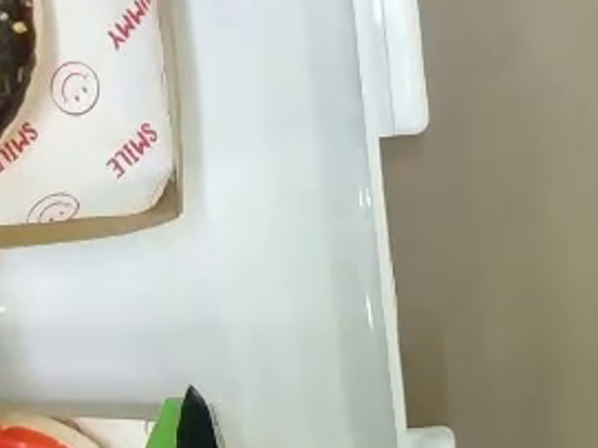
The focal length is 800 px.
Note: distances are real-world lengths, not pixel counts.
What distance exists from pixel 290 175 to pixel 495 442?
124 millimetres

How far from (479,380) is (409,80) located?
114 mm

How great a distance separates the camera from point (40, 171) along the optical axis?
26.3cm

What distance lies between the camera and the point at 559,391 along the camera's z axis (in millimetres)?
276

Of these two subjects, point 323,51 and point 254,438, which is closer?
point 323,51

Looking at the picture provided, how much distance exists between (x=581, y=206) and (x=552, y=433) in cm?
8.6

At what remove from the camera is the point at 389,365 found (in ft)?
0.84

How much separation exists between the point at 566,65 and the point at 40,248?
19.0 centimetres

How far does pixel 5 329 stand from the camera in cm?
28.1

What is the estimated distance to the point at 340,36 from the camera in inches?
9.66

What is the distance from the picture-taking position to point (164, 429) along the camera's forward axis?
132mm

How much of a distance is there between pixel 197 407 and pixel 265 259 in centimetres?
12.4

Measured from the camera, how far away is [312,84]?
0.25 metres

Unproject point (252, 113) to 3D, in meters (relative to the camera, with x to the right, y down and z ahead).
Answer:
(-0.015, -0.035, 0.254)

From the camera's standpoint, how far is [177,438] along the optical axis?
0.13 metres

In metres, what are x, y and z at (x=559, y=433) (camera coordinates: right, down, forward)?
(0.095, 0.079, 0.279)

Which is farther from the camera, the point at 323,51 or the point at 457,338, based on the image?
the point at 457,338

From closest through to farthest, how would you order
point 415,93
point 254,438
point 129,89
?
point 415,93 → point 129,89 → point 254,438

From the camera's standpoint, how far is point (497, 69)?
0.824 feet

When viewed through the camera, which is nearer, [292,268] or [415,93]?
[415,93]

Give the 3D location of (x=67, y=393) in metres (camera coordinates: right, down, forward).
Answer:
(-0.086, 0.063, 0.284)

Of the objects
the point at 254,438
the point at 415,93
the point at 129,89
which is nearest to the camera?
the point at 415,93

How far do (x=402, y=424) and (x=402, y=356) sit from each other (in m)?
0.03
